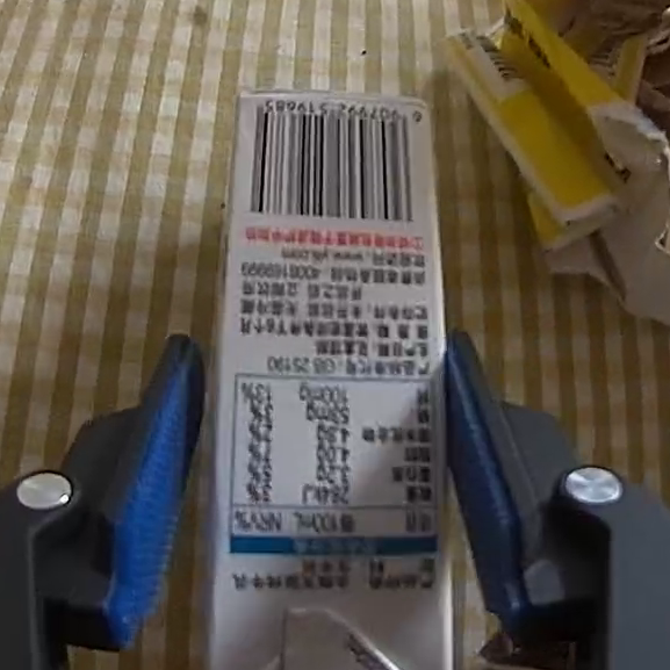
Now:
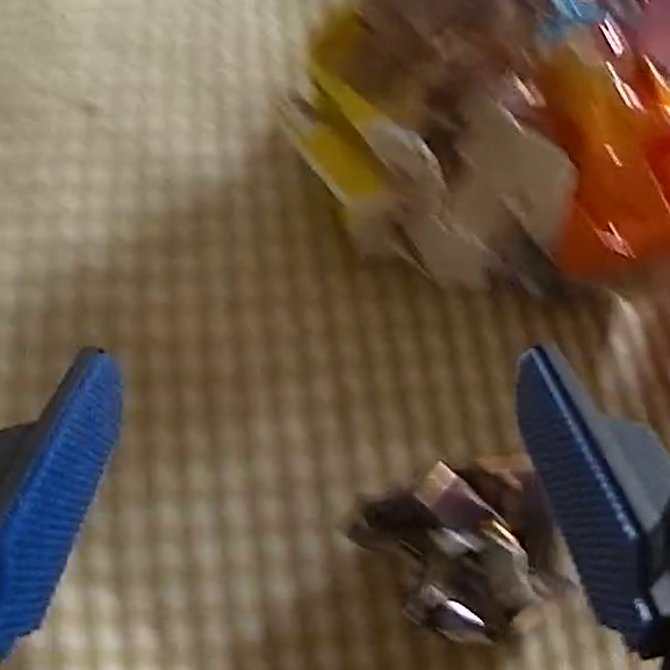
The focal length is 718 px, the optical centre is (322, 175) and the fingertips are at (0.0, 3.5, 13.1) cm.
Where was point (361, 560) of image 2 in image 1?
out of view
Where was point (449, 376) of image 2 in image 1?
[629, 438]
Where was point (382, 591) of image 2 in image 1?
out of view
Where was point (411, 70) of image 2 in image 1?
[641, 29]
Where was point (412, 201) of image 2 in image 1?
[628, 207]
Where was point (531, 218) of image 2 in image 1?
out of view
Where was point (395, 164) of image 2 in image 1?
[621, 156]
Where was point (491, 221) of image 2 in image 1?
out of view
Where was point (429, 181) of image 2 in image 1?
[662, 187]
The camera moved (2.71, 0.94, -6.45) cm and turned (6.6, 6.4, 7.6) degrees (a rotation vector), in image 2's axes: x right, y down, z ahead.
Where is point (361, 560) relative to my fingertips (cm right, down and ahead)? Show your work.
Same point in image 1: out of view, so can't triangulate
Depth by eye ≈ 18.6 cm
Right of the camera ≈ 1.1 cm
Down from the camera ≈ 11.1 cm
From the fingertips = (right, down, depth) - fingertips = (1.1, 11.1, 18.6) - (0.0, 3.5, 13.1) = (1.1, 7.6, 5.5) cm
Would the fingertips close on that exact spot? no
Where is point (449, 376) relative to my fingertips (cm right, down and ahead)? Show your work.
Same point in image 1: (629, 438)
Lens distortion: too large to triangulate
Depth by eye ≈ 22.6 cm
Right of the camera ≈ 4.2 cm
Down from the camera ≈ 6.6 cm
From the fingertips = (right, down, depth) - fingertips = (4.2, 6.6, 22.6) - (0.0, 3.5, 13.1) = (4.2, 3.1, 9.5) cm
Would the fingertips close on that exact spot? no
